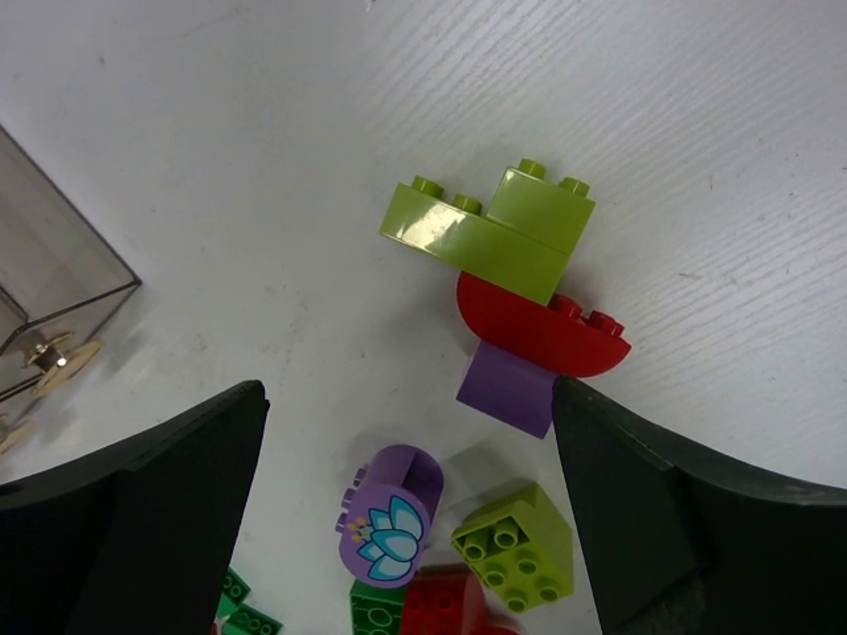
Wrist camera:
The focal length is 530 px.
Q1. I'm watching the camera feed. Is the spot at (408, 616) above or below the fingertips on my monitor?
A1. Below.

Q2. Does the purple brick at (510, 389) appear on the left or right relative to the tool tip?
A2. Right.

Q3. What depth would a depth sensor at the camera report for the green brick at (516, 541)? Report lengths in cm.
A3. About 21.5 cm.

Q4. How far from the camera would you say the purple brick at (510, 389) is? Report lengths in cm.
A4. About 17.7 cm.

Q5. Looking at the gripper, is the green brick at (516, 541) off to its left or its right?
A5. Right.

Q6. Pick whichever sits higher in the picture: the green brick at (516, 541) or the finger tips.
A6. The finger tips.

